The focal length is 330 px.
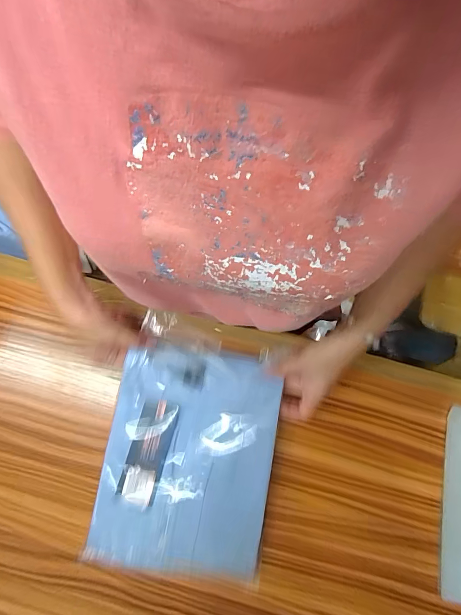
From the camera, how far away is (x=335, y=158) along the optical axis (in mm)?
162

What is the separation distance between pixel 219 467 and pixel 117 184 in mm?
344

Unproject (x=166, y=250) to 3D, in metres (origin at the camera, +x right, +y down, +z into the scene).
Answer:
(-0.043, -0.038, 0.221)

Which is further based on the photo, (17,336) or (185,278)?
(17,336)

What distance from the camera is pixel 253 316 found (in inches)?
13.15

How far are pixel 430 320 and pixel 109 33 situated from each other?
1.676 feet

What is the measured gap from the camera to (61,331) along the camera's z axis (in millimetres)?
472

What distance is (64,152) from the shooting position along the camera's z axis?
179 mm

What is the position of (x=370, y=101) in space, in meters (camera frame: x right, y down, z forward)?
(0.059, -0.086, 0.137)

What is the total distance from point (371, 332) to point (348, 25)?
0.941 ft

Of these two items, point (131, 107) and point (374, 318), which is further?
point (374, 318)

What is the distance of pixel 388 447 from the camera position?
45.7 cm

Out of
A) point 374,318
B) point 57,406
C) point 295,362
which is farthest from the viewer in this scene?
point 57,406

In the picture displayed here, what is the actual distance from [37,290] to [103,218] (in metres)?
0.347

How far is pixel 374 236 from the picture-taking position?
0.616 feet

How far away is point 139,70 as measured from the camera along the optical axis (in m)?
0.151

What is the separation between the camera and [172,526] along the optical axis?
1.277ft

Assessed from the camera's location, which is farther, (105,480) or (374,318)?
(105,480)

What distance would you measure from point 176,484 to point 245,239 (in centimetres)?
32.5

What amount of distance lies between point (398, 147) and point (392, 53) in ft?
0.142

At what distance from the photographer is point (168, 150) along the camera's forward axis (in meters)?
0.178

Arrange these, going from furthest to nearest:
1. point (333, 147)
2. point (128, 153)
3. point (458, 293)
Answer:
point (458, 293), point (128, 153), point (333, 147)

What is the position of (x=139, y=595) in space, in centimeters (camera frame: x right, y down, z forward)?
(-11.4, 35.9, 41.0)
